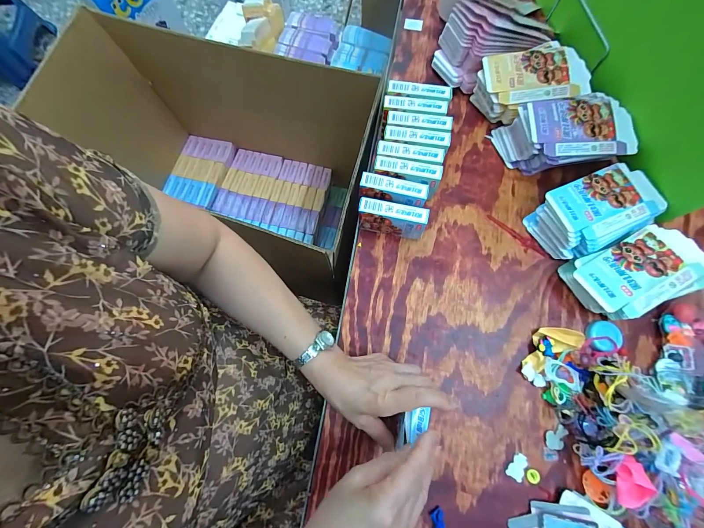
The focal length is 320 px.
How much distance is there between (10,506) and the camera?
0.467 ft

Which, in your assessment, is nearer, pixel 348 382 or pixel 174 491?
pixel 174 491

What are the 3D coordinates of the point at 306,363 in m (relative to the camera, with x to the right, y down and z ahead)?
(-0.051, 0.112, 0.356)

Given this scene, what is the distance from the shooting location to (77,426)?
0.539 ft

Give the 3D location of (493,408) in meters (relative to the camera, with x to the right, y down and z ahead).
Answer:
(0.188, 0.193, 0.421)

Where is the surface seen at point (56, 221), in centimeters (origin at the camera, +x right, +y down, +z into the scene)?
(-16.7, -2.4, 17.9)

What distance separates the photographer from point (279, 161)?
88.7cm

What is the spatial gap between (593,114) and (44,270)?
62.0cm

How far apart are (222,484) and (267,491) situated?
0.104 metres

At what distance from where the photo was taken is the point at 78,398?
0.168 m

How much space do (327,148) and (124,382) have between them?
0.705 metres

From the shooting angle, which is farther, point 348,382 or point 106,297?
point 348,382

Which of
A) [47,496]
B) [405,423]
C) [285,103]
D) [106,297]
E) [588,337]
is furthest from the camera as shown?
[285,103]

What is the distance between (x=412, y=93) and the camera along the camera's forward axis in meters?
0.463

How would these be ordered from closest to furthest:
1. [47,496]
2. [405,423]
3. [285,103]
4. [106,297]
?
[47,496], [106,297], [405,423], [285,103]

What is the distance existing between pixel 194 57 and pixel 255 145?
28.3 centimetres

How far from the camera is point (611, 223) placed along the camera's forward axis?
1.404 feet

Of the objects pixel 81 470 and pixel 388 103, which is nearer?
pixel 81 470

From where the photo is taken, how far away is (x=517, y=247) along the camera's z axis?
473 millimetres

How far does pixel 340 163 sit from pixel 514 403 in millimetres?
666

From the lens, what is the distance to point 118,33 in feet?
1.956

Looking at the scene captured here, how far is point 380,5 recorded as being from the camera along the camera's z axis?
2.727 ft

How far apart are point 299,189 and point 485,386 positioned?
2.173 feet
